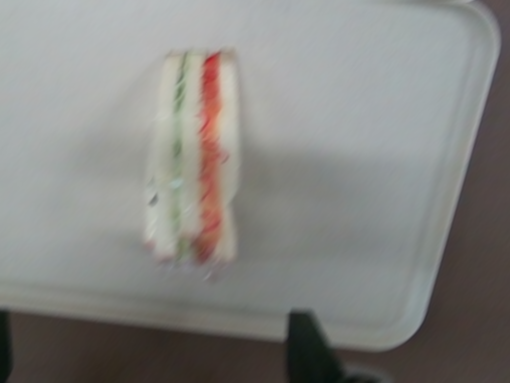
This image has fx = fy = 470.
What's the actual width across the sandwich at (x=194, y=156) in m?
0.054 meters

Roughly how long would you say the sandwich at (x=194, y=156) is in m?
0.131 meters, roughly.

